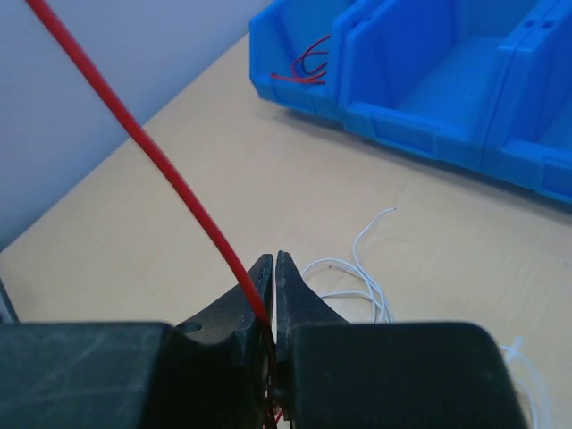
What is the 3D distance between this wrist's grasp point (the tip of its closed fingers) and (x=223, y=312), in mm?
64

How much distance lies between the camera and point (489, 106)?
0.25 metres

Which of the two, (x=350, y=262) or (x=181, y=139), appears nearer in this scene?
(x=350, y=262)

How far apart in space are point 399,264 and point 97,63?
607mm

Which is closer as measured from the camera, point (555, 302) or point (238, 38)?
point (555, 302)

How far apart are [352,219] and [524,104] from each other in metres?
0.16

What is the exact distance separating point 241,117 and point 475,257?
380mm

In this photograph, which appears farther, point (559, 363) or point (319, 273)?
point (319, 273)

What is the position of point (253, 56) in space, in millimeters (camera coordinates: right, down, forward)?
(-43, -199, 437)

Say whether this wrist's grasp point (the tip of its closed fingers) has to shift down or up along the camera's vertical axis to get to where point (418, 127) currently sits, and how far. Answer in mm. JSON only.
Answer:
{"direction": "up", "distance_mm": 98}

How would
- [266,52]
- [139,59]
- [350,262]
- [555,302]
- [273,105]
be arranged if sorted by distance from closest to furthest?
[555,302], [350,262], [266,52], [273,105], [139,59]

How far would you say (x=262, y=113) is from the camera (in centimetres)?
51.5

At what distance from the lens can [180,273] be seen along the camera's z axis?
0.38 m

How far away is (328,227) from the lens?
34.2 cm

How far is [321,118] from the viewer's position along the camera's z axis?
456mm

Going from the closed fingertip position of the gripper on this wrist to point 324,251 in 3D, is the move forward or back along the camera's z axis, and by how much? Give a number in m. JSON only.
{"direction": "forward", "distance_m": 0.178}

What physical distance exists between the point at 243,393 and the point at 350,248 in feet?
0.85

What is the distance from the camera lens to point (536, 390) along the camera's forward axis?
210 mm

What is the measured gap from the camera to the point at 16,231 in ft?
1.98

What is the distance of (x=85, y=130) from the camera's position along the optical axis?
0.63m

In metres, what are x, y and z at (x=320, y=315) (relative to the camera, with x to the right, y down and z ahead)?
(0.008, 0.023, 0.083)

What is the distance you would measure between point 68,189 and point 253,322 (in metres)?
0.68

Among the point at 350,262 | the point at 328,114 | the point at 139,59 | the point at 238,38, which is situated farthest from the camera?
the point at 238,38

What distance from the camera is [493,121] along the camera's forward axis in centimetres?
25.5

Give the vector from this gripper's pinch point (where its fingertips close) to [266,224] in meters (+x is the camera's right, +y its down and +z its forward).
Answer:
(-0.017, -0.011, 0.226)

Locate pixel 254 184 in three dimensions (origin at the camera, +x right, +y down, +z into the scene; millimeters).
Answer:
(-40, -39, 423)

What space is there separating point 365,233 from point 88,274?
1.109ft
